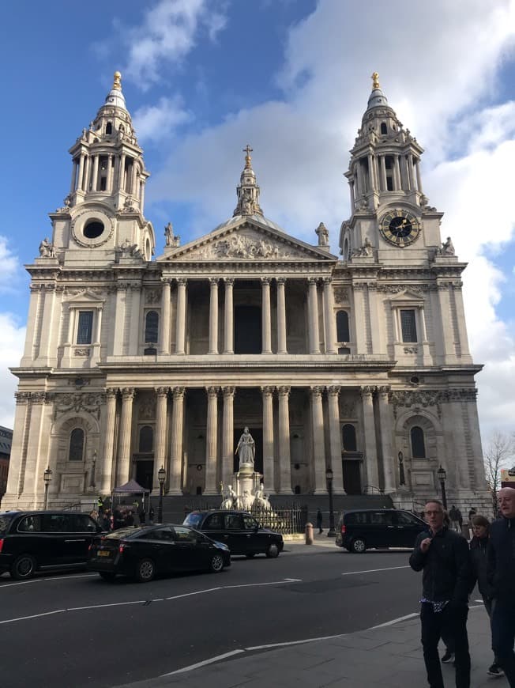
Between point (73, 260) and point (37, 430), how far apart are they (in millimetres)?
14962

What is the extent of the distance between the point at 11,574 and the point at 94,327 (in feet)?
112

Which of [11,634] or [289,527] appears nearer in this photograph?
[11,634]

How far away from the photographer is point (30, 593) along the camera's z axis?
42.3 feet

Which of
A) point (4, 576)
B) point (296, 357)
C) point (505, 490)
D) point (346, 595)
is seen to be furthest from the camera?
point (296, 357)

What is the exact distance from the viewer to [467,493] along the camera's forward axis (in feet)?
141

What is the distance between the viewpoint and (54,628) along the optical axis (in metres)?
9.30

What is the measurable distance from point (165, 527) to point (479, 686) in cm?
1071

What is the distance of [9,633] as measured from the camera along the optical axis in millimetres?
8938

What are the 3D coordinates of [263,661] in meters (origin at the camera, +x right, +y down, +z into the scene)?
(0.07, 3.85, 7.04)

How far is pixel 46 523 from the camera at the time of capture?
16.6 metres

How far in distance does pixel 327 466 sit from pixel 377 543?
1909 centimetres

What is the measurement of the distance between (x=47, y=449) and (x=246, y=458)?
729 inches

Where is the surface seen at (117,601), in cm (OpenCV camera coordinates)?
(-283, 519, 1170)

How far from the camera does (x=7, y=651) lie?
799 centimetres

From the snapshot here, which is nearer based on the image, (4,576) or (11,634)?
(11,634)

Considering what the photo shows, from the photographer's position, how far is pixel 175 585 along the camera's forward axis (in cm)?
1398

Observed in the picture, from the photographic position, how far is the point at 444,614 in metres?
5.73

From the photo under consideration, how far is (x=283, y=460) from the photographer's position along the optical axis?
136 feet

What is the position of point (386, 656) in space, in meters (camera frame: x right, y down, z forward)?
(1.60, 3.87, 7.18)

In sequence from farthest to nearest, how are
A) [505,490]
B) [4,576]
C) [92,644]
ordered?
[4,576], [92,644], [505,490]

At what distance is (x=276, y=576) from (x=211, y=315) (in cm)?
3165

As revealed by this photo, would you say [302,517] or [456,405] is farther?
[456,405]
